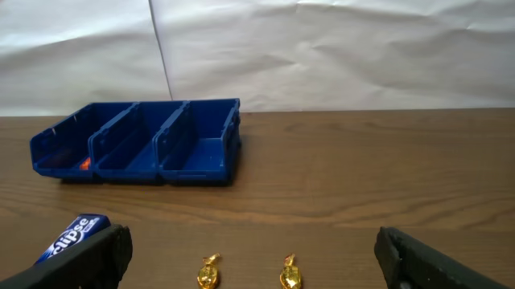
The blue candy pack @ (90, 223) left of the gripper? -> yes
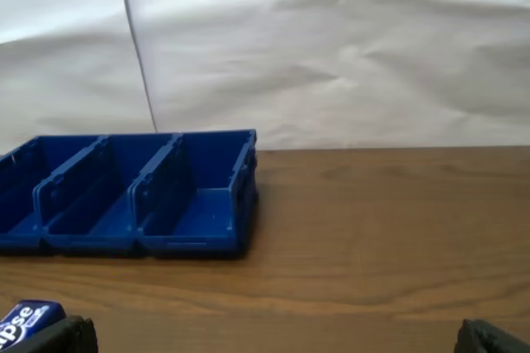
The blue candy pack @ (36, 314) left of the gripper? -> yes
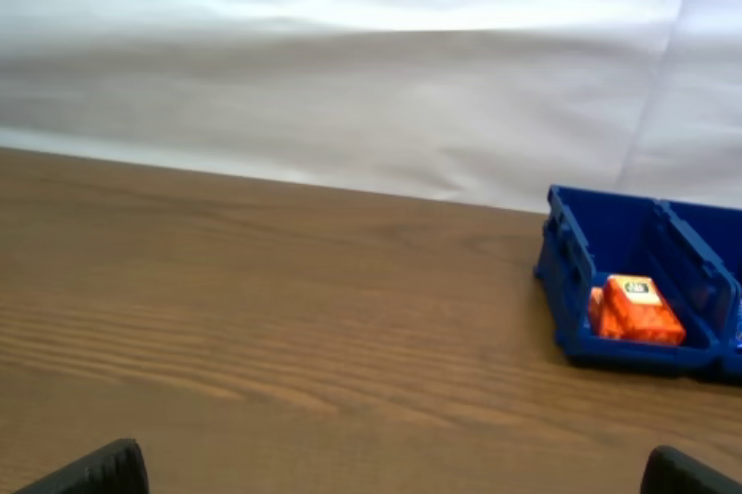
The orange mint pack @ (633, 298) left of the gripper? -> no
